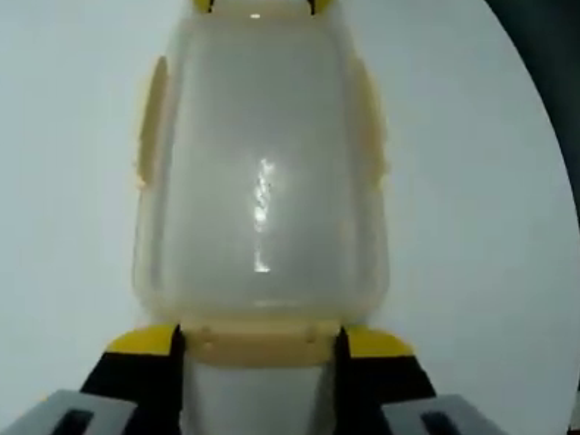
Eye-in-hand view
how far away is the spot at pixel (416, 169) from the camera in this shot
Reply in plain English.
The distance from the camera to the spot at pixel (416, 169) is 15.5 centimetres.
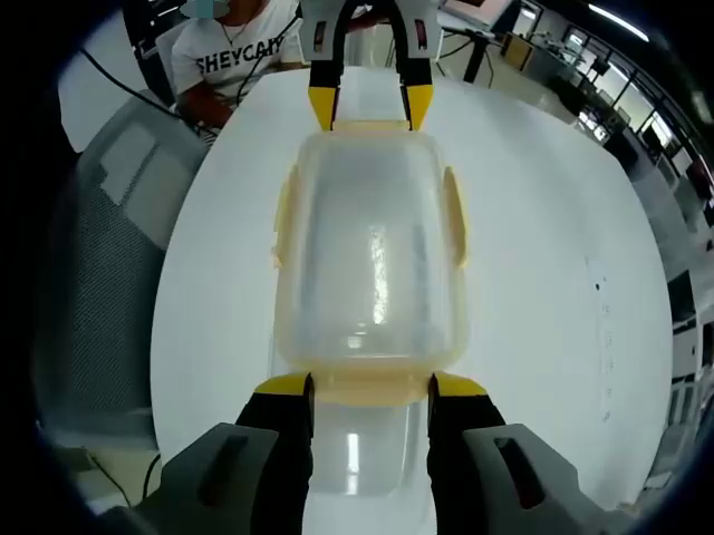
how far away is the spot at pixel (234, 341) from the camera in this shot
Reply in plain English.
The distance from the camera to the spot at pixel (234, 341) is 18.9 centimetres.
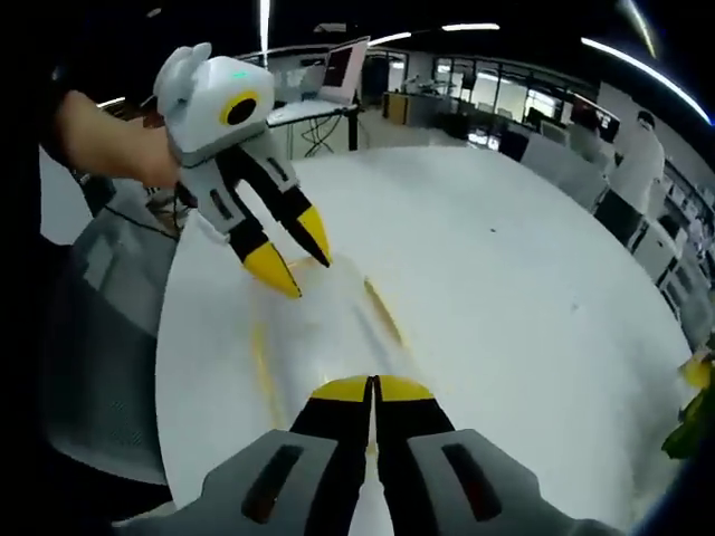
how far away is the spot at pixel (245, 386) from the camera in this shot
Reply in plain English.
The distance from the camera to the spot at pixel (245, 386) is 20.4 centimetres.
